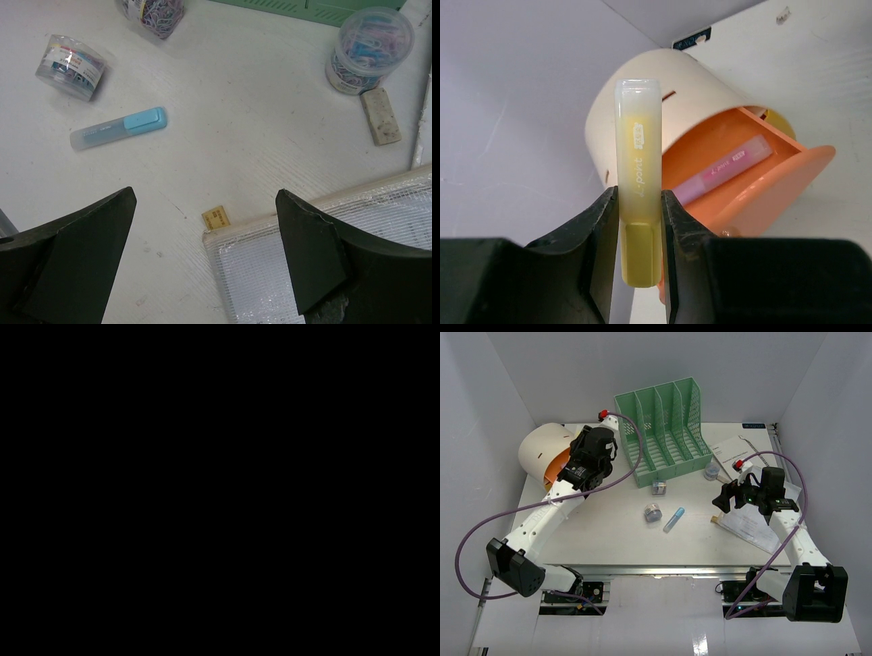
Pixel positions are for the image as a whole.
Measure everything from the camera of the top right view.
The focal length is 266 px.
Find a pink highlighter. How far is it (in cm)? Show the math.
Location: (727, 169)
Endpoints: (716, 161), (728, 179)
Size in the image = √((728 - 716)² + (179 - 161)²) = 22 px
True size ≈ 2.2 cm
Distance = focal length × true size / size in the image = 266 × 2.2 / 22 = 26.6 cm
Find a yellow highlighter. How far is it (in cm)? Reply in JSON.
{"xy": [638, 148], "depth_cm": 13.9}
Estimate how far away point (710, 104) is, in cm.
24.9
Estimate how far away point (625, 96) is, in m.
0.132
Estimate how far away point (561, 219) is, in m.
0.487
